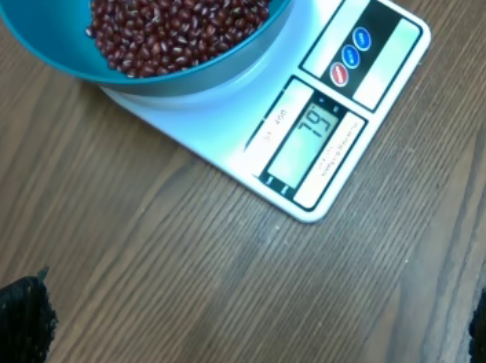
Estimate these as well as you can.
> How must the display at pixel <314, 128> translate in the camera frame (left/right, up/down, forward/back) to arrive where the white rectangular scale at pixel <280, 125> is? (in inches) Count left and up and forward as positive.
[+0.8, +0.1, +0.0]
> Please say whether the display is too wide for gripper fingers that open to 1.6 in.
no
